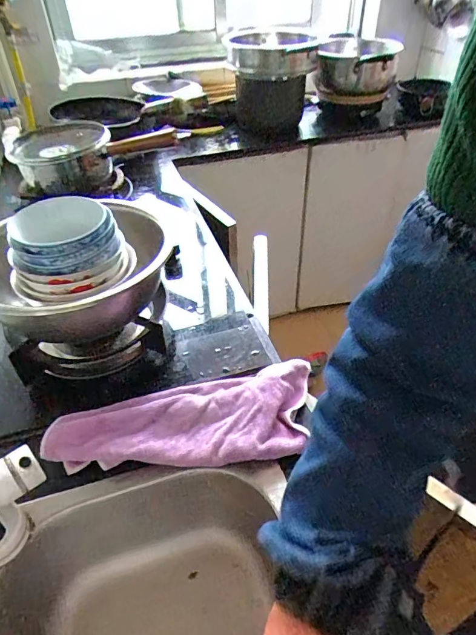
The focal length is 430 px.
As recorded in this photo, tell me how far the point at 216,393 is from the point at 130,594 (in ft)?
0.896

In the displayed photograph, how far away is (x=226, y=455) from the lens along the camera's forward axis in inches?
19.95

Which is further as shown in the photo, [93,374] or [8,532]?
[93,374]

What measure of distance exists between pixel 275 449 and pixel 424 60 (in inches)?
68.94

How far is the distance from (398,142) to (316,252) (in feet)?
1.512

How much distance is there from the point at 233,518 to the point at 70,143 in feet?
2.566

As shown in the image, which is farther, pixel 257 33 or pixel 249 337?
pixel 257 33

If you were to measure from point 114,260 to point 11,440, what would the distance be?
0.267 meters

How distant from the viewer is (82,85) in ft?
4.873

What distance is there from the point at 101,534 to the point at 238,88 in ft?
3.990

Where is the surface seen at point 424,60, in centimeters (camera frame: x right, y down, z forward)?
(71.6, -98.8, 165.2)

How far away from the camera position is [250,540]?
1.844ft

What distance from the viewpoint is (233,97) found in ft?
4.952

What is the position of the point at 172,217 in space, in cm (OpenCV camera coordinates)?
(-22.0, -33.6, 144.1)

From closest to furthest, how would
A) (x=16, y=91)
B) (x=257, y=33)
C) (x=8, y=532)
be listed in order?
(x=8, y=532), (x=257, y=33), (x=16, y=91)

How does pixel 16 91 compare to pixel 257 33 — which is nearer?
pixel 257 33

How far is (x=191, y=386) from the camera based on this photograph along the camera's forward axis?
59.7 cm

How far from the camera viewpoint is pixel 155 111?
45.59 inches

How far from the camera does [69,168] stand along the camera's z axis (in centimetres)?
85.1

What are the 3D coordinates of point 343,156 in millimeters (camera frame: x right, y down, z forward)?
(355, -541, 1445)

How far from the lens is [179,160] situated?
1.290 metres

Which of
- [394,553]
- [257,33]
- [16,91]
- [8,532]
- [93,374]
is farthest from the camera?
[16,91]

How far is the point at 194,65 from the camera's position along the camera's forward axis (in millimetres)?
1525
